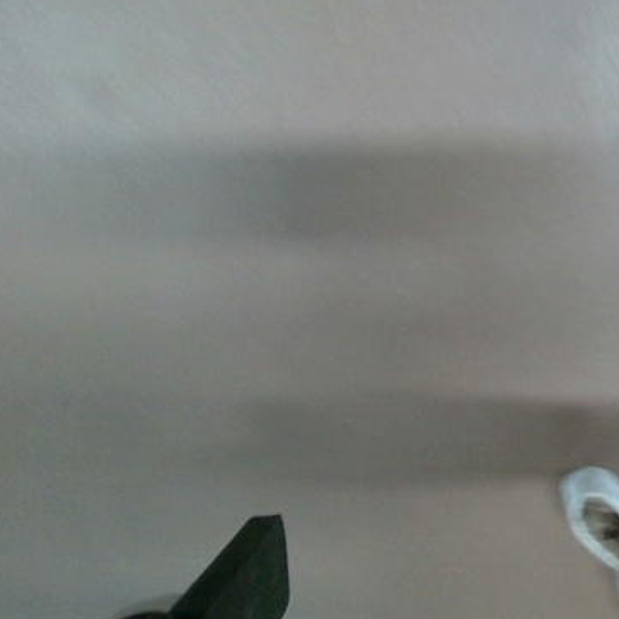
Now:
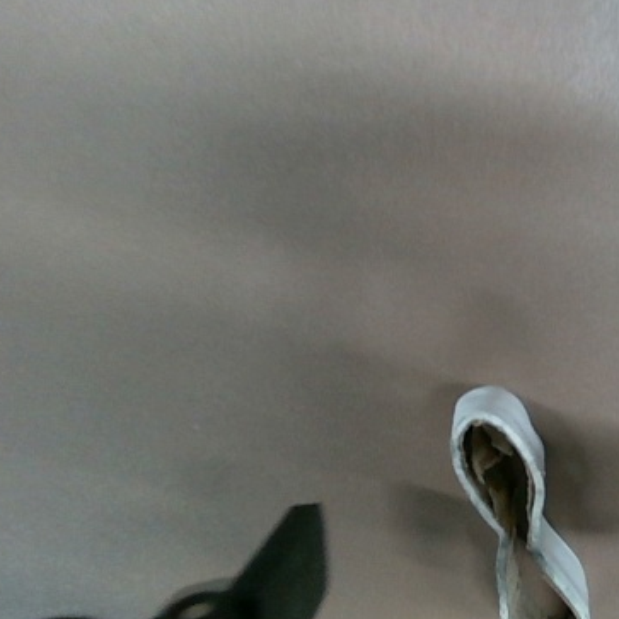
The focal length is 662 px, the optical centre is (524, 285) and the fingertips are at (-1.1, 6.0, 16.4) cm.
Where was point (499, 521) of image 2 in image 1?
out of view
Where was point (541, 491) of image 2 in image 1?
out of view
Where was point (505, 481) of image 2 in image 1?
[617, 530]
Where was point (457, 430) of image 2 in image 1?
[573, 504]
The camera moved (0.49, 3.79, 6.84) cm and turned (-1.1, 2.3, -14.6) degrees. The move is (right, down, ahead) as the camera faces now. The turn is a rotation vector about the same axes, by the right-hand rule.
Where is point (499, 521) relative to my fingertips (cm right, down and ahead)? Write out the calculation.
Match in image 1: out of view, so can't triangulate
Estimated depth ≈ 15.6 cm
Right of the camera = (x − centre x) × depth ÷ focal length = (499 − 524) × 15.6 ÷ 662 = -0.6 cm
Down from the camera = (y − centre y) × depth ÷ focal length = (521 − 285) × 15.6 ÷ 662 = 5.6 cm
From the fingertips = (right, down, depth) − fingertips = (-0.6, 5.6, 15.6) − (-1.1, 6.0, 16.4) = (0.5, -0.4, -0.8) cm
Is that point where the fingertips would close? yes
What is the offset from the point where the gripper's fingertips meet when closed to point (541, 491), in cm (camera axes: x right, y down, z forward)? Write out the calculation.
Match in image 1: out of view, so can't triangulate
Estimated depth ≈ 15.1 cm
Right of the camera = (x − centre x) × depth ÷ focal length = (541 − 524) × 15.1 ÷ 662 = 0.4 cm
Down from the camera = (y − centre y) × depth ÷ focal length = (491 − 285) × 15.1 ÷ 662 = 4.7 cm
From the fingertips = (right, down, depth) − fingertips = (0.4, 4.7, 15.1) − (-1.1, 6.0, 16.4) = (1.5, -1.3, -1.3) cm
Is that point where the fingertips would close? maybe
